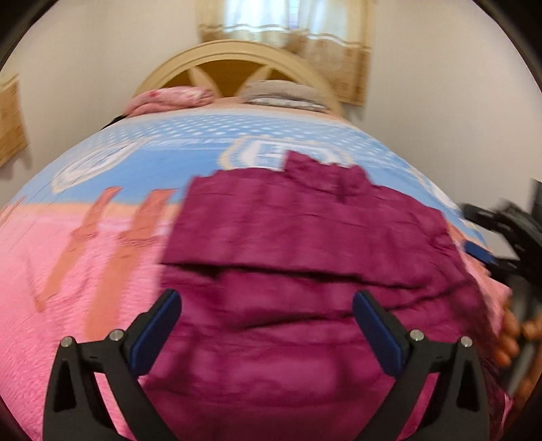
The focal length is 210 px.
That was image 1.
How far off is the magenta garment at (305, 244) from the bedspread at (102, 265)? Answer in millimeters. Roughly 244 mm in a straight line.
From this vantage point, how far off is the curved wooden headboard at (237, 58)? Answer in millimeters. About 1173 mm from the camera.
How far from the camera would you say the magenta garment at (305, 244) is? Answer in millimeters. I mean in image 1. 213 mm.
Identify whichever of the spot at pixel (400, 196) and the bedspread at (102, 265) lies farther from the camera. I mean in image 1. The spot at pixel (400, 196).
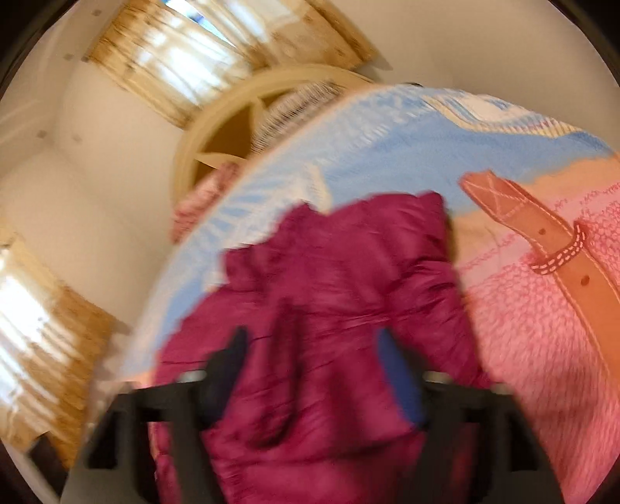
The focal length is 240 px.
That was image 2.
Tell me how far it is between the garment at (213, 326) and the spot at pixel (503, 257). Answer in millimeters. About 329 mm, straight-line.
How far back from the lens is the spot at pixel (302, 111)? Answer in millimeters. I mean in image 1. About 1100 mm from the camera.
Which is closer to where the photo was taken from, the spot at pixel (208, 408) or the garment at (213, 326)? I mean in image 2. Should be the spot at pixel (208, 408).
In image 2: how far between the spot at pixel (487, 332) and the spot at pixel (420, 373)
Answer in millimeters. 82 mm or so.
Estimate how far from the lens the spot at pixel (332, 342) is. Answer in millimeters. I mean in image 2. 163 mm from the camera.
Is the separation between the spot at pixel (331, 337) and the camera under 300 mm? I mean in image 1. Yep
